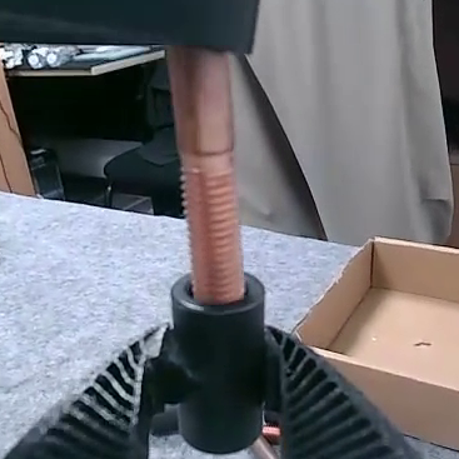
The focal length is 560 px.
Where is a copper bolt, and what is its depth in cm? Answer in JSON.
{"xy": [198, 70], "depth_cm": 10.0}
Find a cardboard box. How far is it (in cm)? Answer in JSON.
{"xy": [432, 328], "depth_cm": 38.8}
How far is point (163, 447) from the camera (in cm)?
30.9
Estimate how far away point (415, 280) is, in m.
0.425
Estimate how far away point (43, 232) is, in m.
0.602
